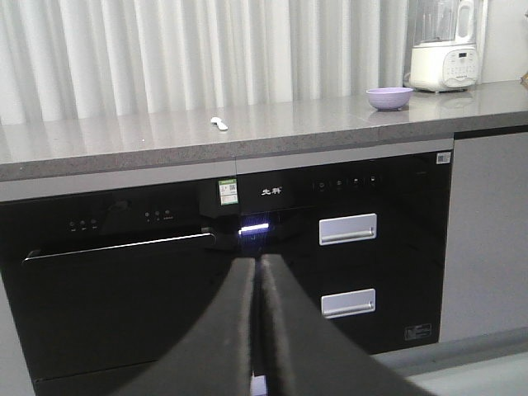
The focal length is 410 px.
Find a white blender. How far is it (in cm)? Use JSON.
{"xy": [444, 57], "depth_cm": 143.6}
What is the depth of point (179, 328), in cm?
110.4
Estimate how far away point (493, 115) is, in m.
1.064
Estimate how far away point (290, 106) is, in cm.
145.6
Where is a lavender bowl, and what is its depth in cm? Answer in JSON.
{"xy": [393, 98], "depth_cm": 117.2}
